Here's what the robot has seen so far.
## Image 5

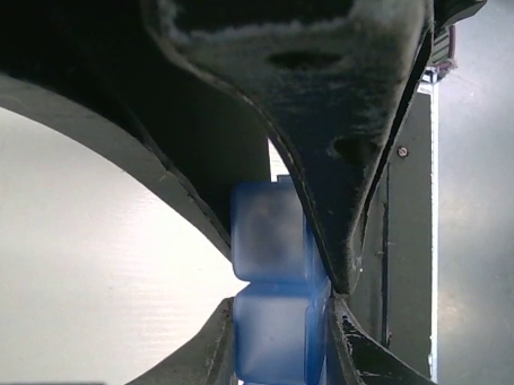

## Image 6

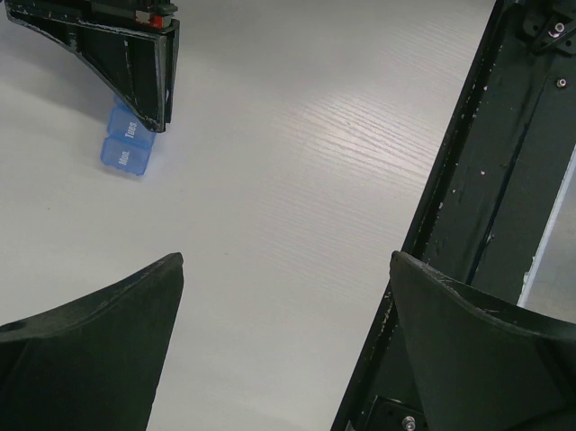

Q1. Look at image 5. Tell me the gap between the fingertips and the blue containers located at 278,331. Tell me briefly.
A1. 1.4 inches away.

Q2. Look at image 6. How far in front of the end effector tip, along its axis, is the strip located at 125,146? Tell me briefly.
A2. Looks like 6.9 inches.

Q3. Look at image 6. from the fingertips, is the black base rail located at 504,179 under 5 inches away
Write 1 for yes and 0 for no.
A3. 0

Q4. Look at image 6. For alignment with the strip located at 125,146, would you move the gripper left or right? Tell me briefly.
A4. Confirmed: left.

